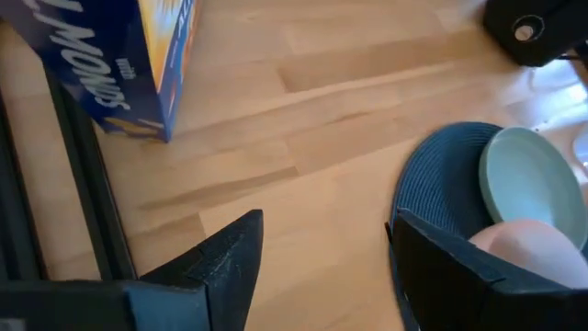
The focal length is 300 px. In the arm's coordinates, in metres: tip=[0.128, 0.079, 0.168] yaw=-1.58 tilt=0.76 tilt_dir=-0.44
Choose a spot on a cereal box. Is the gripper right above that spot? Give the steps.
Cereal box: pixel (111, 44)
Spot straight below the gripper: (236, 250)
Error right in the image: about -0.089 m
Error up in the image: about 0.082 m
Image right, in the arm's axes = (cos(yaw), sin(yaw)) = (cos(-1.58), sin(-1.58)) = (-0.009, -1.000)
Image up, in the arm's axes = (-sin(yaw), cos(yaw)) = (1.000, -0.009)
Move = error right * image right + error up * image up = -0.089 * (-0.009, -1.000) + 0.082 * (1.000, -0.009) = (0.083, 0.088) m
Target = tip + move = (0.128, 0.079) + (0.083, 0.088) = (0.211, 0.167) m
Length of the move = sqrt(0.083^2 + 0.088^2) = 0.121 m
Lined up (within 0.02 m)? 0.121 >= 0.02, so no
